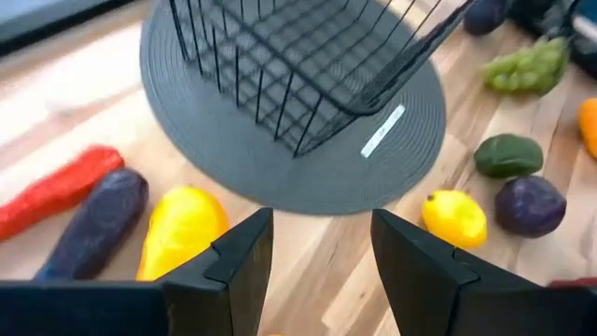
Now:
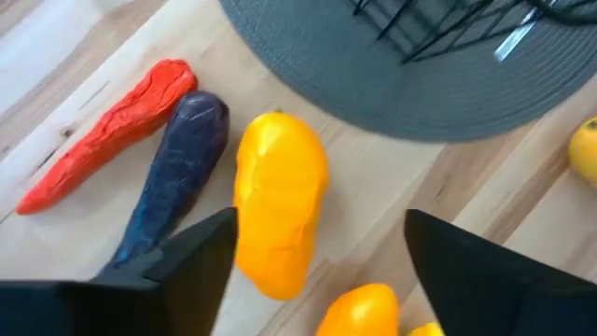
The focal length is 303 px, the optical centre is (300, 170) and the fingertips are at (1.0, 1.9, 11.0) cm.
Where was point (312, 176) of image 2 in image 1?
[213, 234]
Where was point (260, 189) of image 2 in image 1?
[166, 243]
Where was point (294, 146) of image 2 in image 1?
[199, 210]
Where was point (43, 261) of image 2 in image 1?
out of view
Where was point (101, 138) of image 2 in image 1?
[22, 206]
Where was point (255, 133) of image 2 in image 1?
[167, 201]
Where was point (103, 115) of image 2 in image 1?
[29, 187]
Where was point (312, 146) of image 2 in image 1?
[216, 211]
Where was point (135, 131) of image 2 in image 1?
[60, 200]
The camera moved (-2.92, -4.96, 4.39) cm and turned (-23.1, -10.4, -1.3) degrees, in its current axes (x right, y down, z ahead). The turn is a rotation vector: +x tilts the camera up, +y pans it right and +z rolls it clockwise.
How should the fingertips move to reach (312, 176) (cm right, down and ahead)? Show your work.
Match in image 1: (213, 234)
Lens distortion: small
With the camera's turn undone = (213, 234) rotated by (23.1, 10.4, 1.3) degrees = (271, 108)
Shift in y = 108 − 176 = -68 px
Pixels from centre = 108 − 170 = -62 px
Depth = (focal length × move down − pixels from centre × move ahead) / shift = (303 × (-4.96) − (-62) × 4.39) / (-68) = (-1502.88 − (-272.18)) / (-68) = -1230.7 / (-68) = 18.1 cm
Right of the camera = (x − centre x) × depth / focal length = (312 − 300) × 18.1 / 303 = 0.7 cm
Down from the camera = (y − centre y) × depth / focal length = (176 − 170) × 18.1 / 303 = 0.4 cm
Offset = (right, down, depth) − fingertips = (0.7, 0.4, 18.1) − (1.0, 1.9, 11.0) = (-0.3, -1.5, 7.1) cm
Between the fingers? no
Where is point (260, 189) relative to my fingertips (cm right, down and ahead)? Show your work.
Match in image 1: (166, 243)
Lens distortion: small
With the camera's turn undone = (166, 243) rotated by (23.1, 10.4, 1.3) degrees = (229, 116)
Shift in y = 116 − 189 = -73 px
Pixels from centre = 116 − 170 = -54 px
Depth = (focal length × move down − pixels from centre × move ahead) / shift = (303 × (-4.96) − (-54) × 4.39) / (-73) = (-1502.88 − (-237.06)) / (-73) = -1265.82 / (-73) = 17.3 cm
Right of the camera = (x − centre x) × depth / focal length = (260 − 300) × 17.3 / 303 = -2.3 cm
Down from the camera = (y − centre y) × depth / focal length = (189 − 170) × 17.3 / 303 = 1.1 cm
Offset = (right, down, depth) − fingertips = (-2.3, 1.1, 17.3) − (1.0, 1.9, 11.0) = (-3.3, -0.8, 6.3) cm
Between the fingers? no
